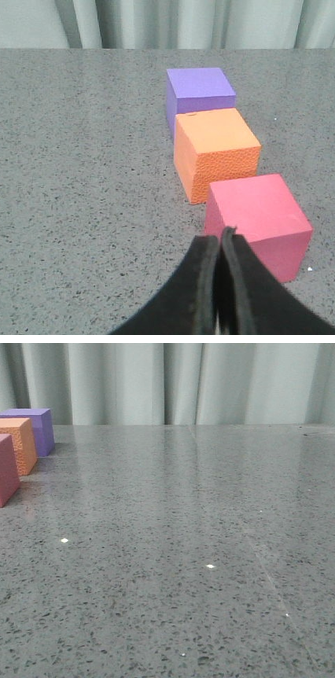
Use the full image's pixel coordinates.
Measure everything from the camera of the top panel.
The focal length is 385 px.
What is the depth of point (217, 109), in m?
0.393
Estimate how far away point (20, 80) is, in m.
0.481
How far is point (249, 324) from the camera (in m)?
0.071
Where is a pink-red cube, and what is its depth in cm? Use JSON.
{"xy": [261, 220], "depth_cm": 26.2}
